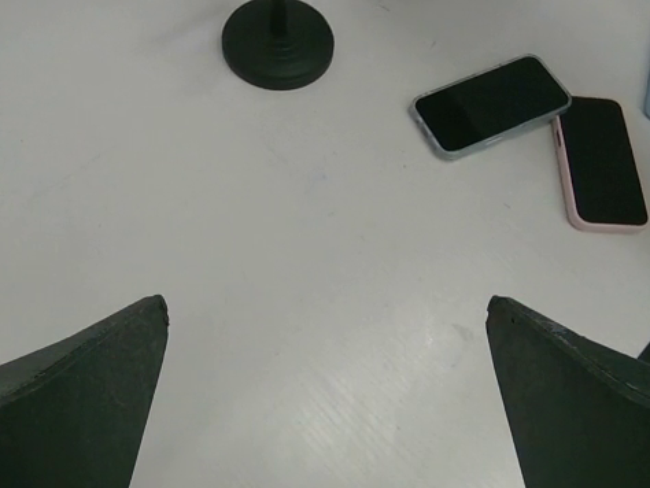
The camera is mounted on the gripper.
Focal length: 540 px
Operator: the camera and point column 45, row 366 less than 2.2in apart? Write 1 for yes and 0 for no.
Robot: 0
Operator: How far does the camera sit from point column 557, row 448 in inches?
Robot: 4.0in, roughly.
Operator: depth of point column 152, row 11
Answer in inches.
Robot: The camera is 21.7in from point column 152, row 11.
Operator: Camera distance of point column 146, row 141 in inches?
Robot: 19.2in from the camera.
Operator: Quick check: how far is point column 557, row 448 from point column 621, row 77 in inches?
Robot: ~23.1in
